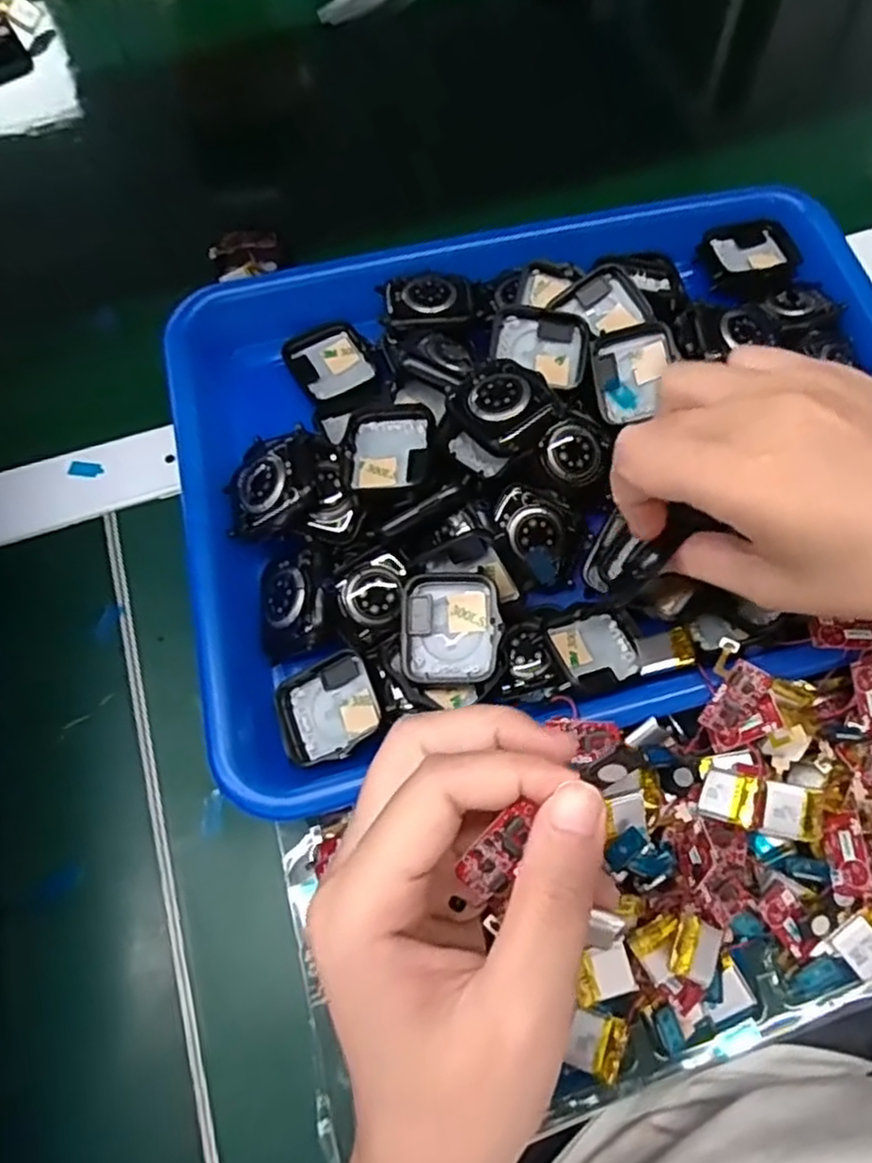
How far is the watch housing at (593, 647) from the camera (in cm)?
28.0
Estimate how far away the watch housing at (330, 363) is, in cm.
33.8
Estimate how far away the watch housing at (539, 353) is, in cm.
31.4
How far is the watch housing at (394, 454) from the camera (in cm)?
29.1
